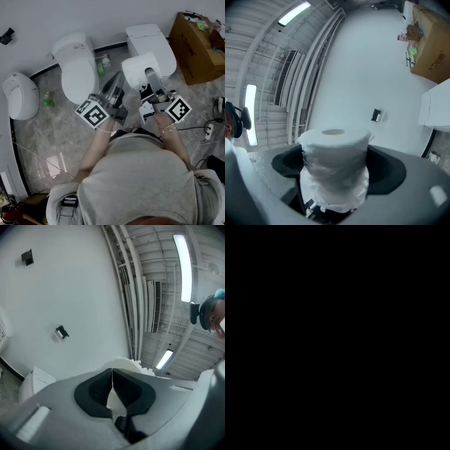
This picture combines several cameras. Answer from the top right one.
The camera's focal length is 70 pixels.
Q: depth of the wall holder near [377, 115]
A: Roughly 95.7 cm from the viewpoint.
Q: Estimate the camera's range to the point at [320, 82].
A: Around 171.1 cm.
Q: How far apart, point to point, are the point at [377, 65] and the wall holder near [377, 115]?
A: I get 90.8 cm.
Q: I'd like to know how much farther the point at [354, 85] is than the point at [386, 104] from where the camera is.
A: Just about 28.9 cm.
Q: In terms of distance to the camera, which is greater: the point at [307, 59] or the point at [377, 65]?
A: Looks like the point at [307, 59].
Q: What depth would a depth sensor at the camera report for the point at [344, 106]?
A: It's roughly 131.0 cm from the lens.
